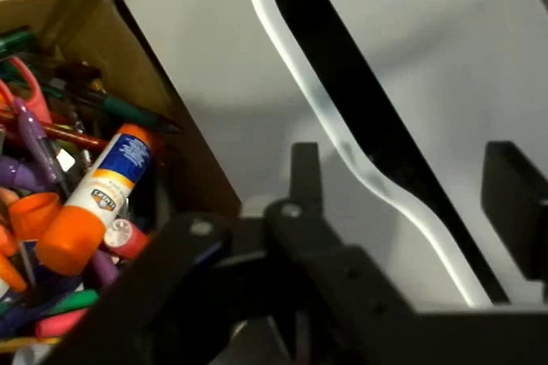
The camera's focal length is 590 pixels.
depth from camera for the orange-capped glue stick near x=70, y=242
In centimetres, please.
It's 30.1 centimetres away.
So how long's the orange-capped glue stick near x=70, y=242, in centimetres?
I make the orange-capped glue stick near x=70, y=242 about 9.8 centimetres.
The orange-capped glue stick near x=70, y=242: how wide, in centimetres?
Close to 2.6 centimetres.
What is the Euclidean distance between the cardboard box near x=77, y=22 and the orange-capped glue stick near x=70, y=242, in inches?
It's about 6.1 inches.
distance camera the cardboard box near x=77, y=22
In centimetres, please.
I'd estimate 38.6 centimetres.
